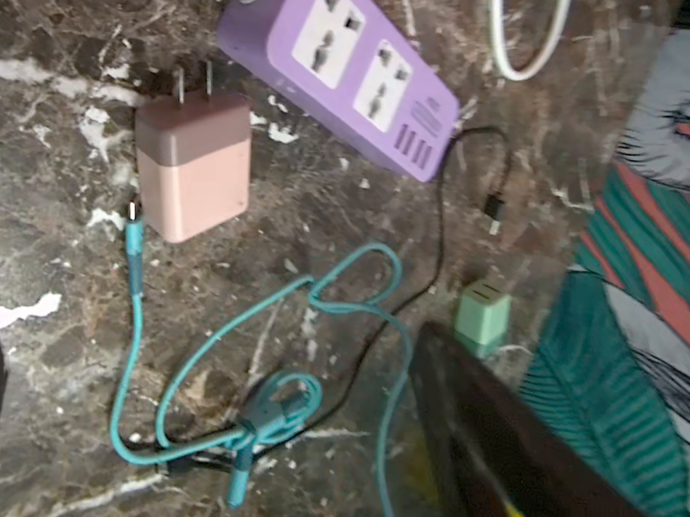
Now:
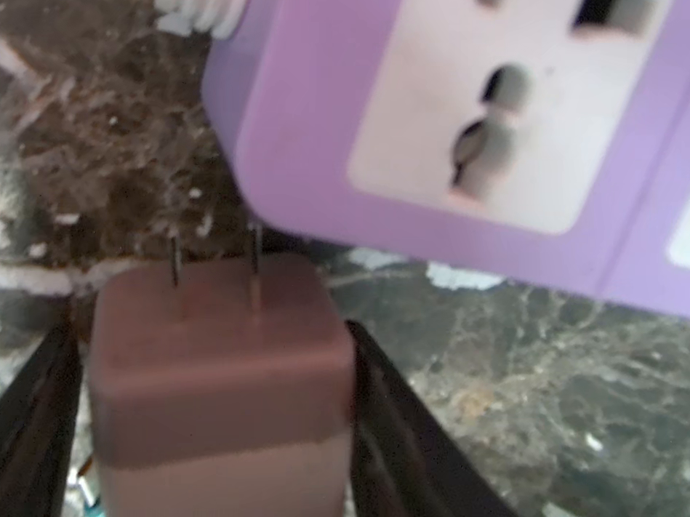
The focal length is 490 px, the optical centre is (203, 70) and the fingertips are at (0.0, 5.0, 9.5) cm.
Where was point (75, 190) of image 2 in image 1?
[161, 57]
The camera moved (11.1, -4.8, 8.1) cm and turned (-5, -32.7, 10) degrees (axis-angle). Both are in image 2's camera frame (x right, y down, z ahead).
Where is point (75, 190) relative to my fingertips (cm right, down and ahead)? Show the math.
In image 1: (161, 57)
Lens distortion: small
Corrected for the turn = (161, 57) rotated by (5, 32.7, -10) degrees = (454, -10)
Shift in x = 454 - 75 = 379 px
Pixels from centre = 454 - 203 = 251 px
Depth = (focal length × move right - pixels from centre × move ahead) / shift = (490 × 11.1 - 251 × 8.1) / 379 = (5439 - 2033.1) / 379 = 3405.9 / 379 = 9.0 cm
Right of the camera = (x - centre x) × depth / focal length = (75 - 203) × 9.0 / 490 = -2.4 cm
Down from the camera = (y - centre y) × depth / focal length = (190 - 70) × 9.0 / 490 = 2.2 cm
From the fingertips = (right, down, depth) - fingertips = (-2.4, 2.2, 9.0) - (0.0, 5.0, 9.5) = (-2.4, -2.8, -0.5) cm
Would the fingertips close on that exact spot? no
